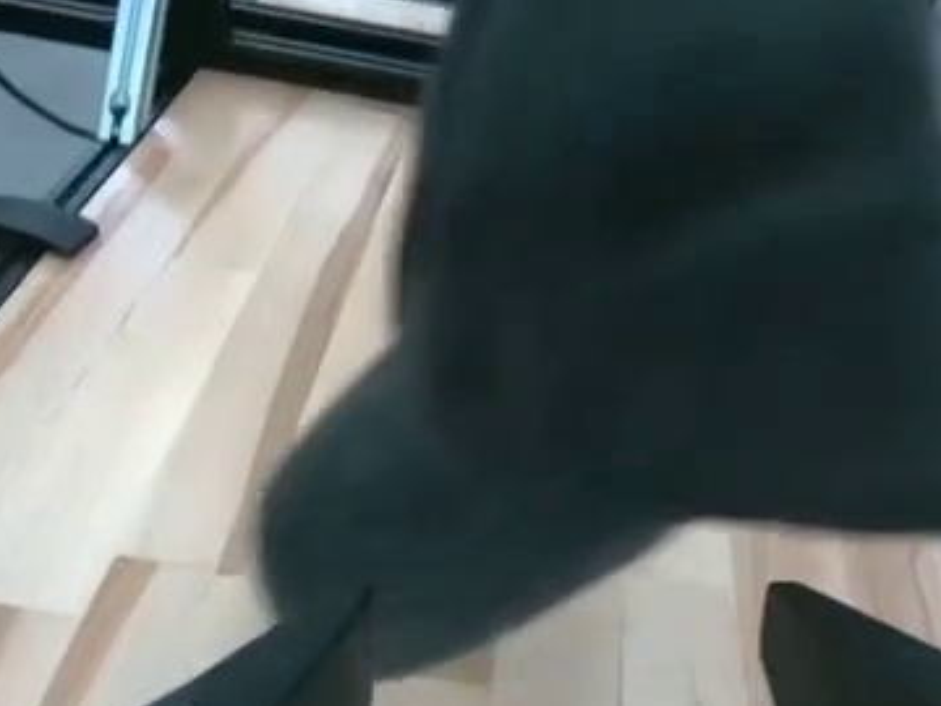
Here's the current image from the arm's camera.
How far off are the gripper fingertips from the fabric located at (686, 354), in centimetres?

3.6 cm

